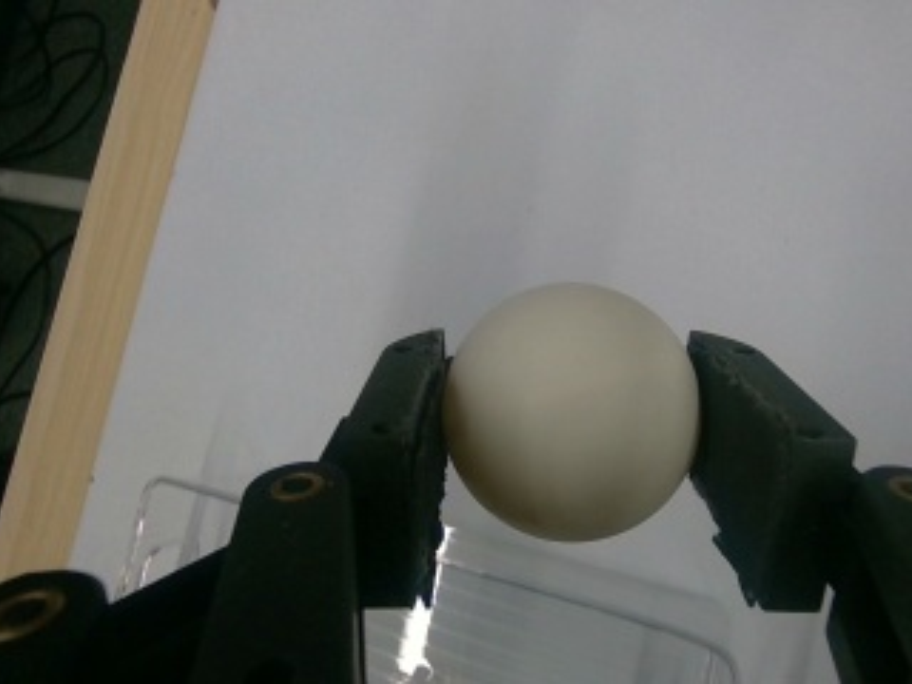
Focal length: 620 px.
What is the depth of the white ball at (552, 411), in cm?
8.4
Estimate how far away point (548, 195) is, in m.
0.328
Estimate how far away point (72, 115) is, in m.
1.389
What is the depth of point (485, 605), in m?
0.307
